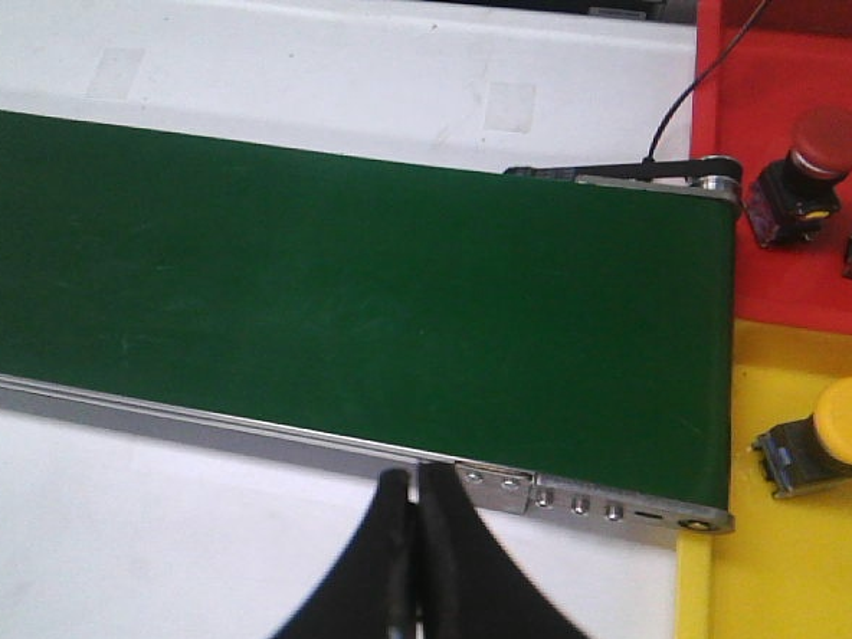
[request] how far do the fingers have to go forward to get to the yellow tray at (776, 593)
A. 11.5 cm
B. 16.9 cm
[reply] B. 16.9 cm
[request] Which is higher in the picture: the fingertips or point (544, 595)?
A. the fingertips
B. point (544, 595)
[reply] A. the fingertips
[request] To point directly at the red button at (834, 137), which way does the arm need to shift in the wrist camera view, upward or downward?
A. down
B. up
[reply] B. up
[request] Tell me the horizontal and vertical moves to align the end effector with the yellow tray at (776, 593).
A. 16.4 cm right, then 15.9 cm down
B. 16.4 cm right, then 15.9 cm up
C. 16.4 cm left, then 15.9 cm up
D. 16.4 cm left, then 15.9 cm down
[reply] A. 16.4 cm right, then 15.9 cm down
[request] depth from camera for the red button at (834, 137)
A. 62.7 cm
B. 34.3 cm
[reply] B. 34.3 cm
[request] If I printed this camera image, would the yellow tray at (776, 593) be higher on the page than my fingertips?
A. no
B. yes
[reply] A. no
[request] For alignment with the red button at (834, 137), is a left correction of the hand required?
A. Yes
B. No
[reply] B. No
